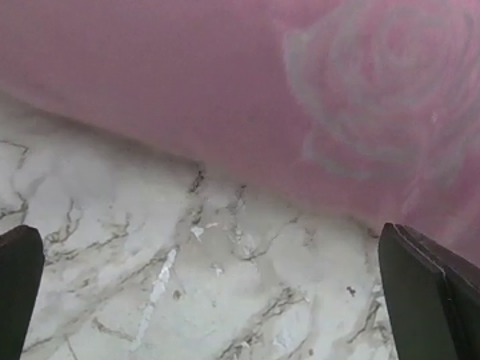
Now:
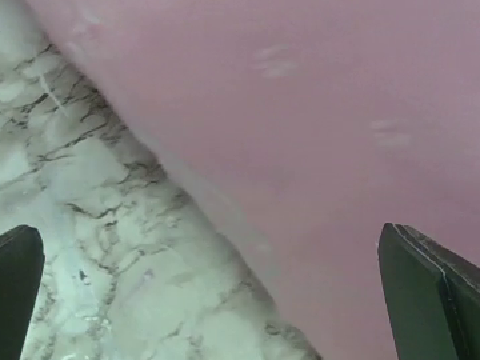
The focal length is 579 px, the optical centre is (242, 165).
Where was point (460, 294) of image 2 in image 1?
on the gripper
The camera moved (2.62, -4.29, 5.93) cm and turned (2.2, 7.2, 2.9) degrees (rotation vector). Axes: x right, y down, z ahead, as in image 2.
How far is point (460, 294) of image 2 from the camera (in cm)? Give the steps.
In image 1: it moves with the camera, so can't triangulate
Depth by eye ≈ 9.9 cm
